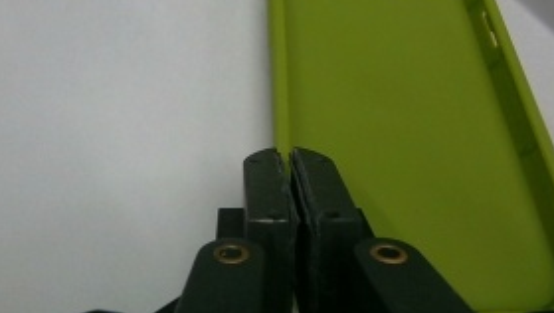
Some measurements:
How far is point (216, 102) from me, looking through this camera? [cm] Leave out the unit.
13.4
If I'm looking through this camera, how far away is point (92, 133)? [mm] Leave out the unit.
123
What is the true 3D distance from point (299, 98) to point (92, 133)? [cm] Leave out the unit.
6.1
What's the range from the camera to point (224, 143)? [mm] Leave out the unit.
128
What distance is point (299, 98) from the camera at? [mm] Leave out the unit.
124
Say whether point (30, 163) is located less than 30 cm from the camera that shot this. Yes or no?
Yes.
